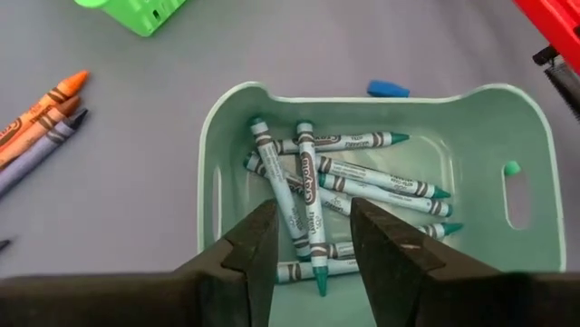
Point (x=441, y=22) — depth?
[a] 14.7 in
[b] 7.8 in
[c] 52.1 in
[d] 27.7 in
b

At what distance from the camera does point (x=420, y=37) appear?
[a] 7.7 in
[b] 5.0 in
a

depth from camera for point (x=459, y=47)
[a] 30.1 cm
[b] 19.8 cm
b

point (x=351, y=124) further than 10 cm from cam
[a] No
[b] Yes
b

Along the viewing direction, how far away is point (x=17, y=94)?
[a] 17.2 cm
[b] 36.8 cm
a

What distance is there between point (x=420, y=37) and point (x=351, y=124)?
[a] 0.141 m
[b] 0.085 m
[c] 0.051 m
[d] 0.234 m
b

